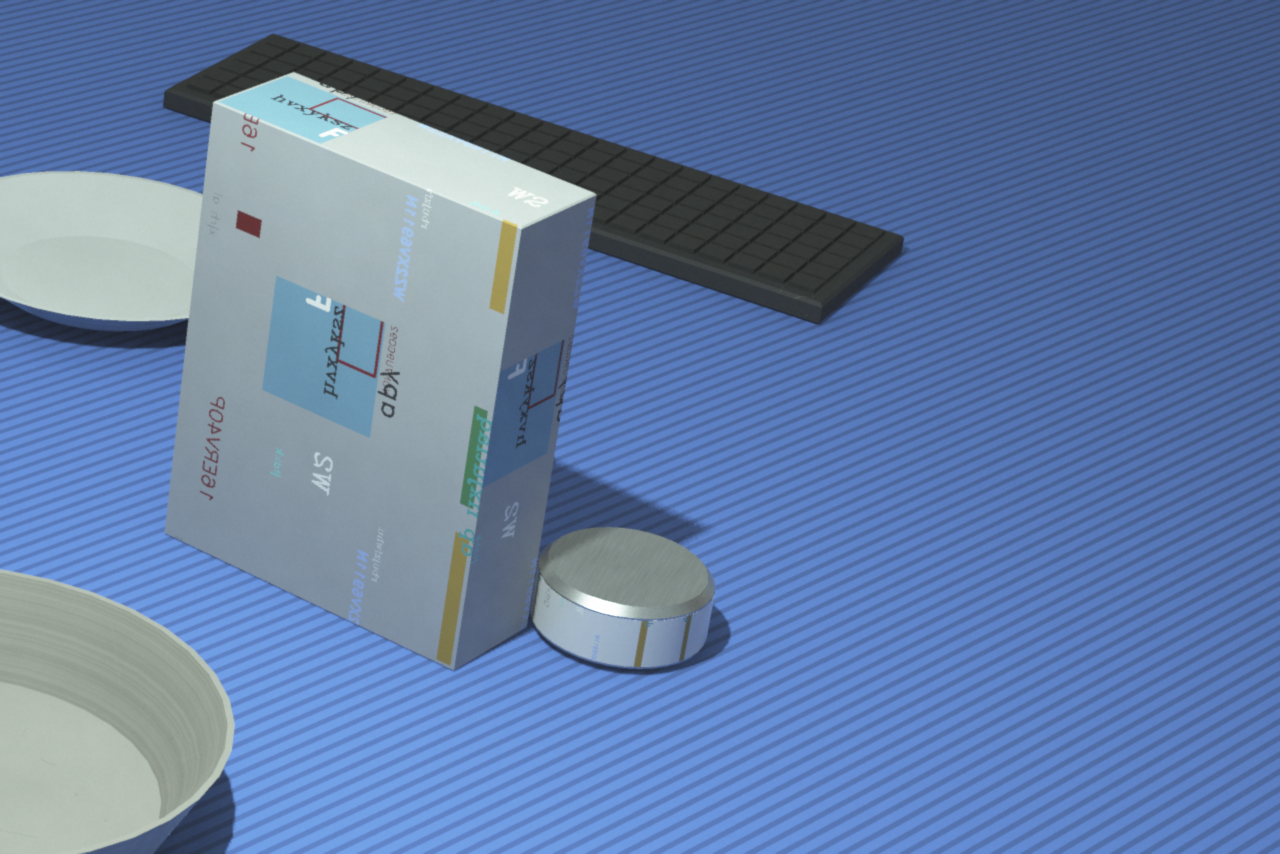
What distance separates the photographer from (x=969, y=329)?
2248 mm

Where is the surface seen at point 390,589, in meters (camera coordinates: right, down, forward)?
(-0.116, 0.076, 1.816)

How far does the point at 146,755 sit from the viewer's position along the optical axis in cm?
169.5

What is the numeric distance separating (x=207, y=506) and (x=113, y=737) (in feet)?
0.613

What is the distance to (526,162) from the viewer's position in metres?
2.332

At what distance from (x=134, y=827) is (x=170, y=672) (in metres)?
0.085

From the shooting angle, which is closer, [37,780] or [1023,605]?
[37,780]

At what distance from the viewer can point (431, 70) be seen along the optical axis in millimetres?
2480

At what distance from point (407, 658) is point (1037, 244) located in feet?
2.289

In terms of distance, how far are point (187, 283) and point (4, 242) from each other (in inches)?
4.06

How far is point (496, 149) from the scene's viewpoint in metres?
2.335

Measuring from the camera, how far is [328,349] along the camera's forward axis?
1792 mm

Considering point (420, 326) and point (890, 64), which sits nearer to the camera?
point (420, 326)

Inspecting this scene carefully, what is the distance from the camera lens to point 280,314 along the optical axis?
1.802m

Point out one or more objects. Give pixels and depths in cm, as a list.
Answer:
- plate (98, 249): 215.3 cm
- box (375, 365): 178.0 cm

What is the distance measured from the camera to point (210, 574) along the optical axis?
1.856 m

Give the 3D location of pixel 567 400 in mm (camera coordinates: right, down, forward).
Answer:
(-39, -14, 2084)

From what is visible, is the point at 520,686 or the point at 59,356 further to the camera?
the point at 59,356
